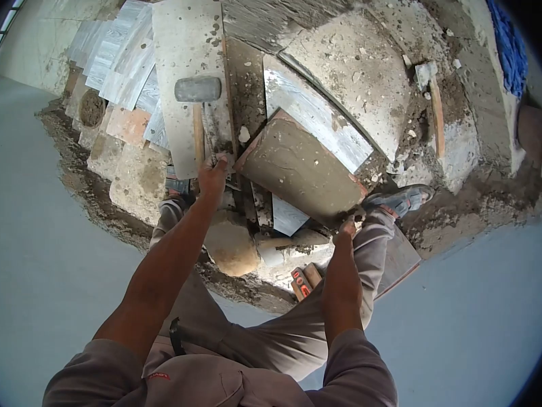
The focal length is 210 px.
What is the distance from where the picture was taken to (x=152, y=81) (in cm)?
56.9

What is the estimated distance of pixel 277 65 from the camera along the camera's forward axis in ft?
1.312

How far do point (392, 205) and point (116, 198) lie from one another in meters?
1.278

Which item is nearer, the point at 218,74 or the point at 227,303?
the point at 218,74

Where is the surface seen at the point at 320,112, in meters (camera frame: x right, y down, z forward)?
(0.126, -0.227, 0.478)

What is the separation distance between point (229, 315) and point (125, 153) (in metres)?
0.918

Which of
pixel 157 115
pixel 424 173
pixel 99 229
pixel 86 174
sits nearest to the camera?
pixel 157 115

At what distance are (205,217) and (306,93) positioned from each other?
364 millimetres

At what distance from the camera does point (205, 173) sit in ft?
1.423

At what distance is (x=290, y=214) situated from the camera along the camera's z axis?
0.659 metres

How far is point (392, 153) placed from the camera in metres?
0.476

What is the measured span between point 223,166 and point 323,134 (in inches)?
10.66

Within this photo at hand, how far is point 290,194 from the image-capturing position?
0.594m

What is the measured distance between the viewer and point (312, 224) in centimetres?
73.1

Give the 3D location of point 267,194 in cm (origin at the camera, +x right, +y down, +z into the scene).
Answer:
(-0.9, -2.6, 62.2)

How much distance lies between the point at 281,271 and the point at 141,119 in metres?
1.076

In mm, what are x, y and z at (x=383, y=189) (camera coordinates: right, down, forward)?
(420, -55, 694)

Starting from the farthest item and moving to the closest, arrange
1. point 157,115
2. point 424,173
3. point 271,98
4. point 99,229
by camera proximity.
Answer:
1. point 424,173
2. point 99,229
3. point 157,115
4. point 271,98

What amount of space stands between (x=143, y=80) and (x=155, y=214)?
2.253 feet

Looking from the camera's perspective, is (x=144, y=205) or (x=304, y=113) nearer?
(x=304, y=113)

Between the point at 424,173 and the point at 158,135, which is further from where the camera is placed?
the point at 424,173

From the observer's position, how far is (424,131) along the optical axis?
518 millimetres

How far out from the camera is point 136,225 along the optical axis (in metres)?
0.925
